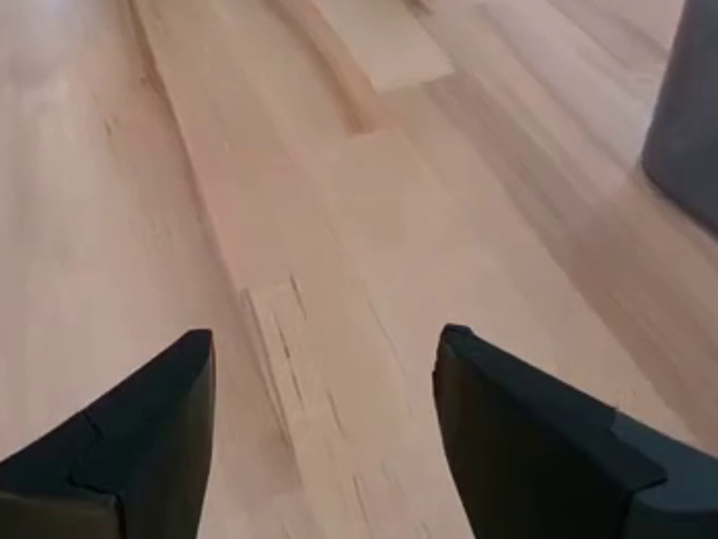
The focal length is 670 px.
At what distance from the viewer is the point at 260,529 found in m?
0.184

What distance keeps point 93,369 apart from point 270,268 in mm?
71

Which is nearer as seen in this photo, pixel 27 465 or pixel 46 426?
pixel 27 465

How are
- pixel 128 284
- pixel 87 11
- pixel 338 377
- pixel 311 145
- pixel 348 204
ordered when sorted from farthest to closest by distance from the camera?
pixel 87 11, pixel 311 145, pixel 348 204, pixel 128 284, pixel 338 377

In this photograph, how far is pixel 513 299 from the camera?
0.236 m

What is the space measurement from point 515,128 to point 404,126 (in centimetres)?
4.7

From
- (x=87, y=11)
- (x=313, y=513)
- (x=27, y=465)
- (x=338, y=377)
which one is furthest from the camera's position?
(x=87, y=11)

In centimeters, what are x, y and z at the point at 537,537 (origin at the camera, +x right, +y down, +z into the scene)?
(2.0, 3.0, 8.0)

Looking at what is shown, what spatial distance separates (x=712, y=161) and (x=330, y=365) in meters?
0.148

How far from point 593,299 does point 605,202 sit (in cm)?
4.9

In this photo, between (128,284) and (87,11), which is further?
(87,11)

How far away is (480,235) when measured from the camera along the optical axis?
255mm

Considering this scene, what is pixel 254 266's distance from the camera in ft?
0.794

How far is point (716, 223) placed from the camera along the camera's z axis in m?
0.253

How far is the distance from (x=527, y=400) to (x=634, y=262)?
18.3 cm

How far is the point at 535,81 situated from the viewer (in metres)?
0.316

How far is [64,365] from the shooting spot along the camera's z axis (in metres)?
0.213

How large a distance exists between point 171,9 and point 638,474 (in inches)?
14.06

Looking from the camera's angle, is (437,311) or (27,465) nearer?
(27,465)

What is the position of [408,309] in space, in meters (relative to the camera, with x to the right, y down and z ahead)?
(0.016, 0.013, 0.232)

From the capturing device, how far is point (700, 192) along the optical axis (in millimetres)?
254

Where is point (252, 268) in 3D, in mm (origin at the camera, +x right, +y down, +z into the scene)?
(-40, 0, 241)

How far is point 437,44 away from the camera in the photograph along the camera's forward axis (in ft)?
1.095
